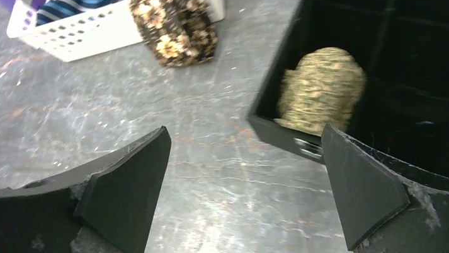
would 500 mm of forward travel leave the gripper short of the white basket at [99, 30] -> no
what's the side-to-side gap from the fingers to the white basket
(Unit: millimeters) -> left: 205 mm
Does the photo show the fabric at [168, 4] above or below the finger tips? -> above
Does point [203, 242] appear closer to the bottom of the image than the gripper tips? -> yes
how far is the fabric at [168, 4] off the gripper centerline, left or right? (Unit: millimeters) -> left: 89 mm
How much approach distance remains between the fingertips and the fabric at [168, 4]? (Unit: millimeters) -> 200 mm
